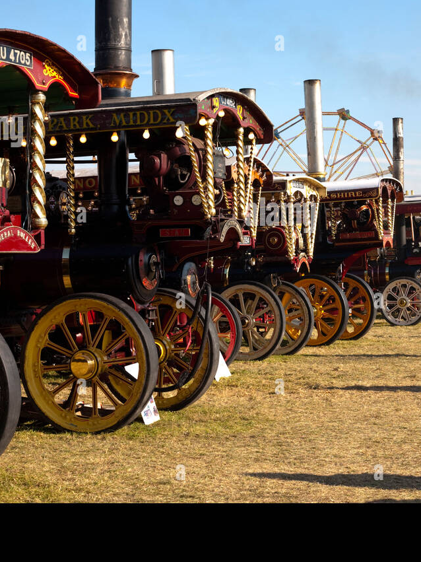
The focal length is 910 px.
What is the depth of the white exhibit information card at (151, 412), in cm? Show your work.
Endpoints: (150, 397), (158, 421)
True size ≈ 19.2 cm
Size in pixels = √((158 - 150)² + (421 - 397)²) = 25 px
Distance = focal length × true size / size in pixels = 910 × 19.2 / 25 = 698.9 cm
